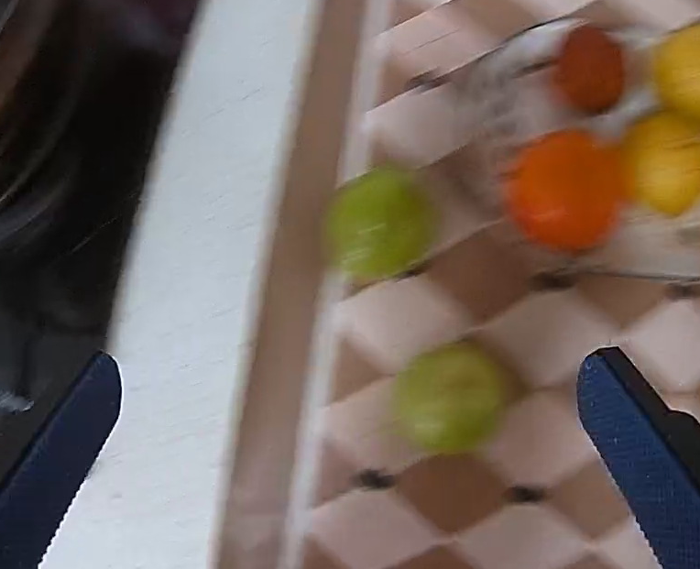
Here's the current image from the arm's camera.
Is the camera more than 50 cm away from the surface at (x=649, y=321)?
no
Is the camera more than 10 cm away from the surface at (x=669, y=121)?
yes
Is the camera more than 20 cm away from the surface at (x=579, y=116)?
yes
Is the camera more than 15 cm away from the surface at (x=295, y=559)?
yes
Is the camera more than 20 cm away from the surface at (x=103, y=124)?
yes
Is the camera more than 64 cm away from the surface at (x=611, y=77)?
no
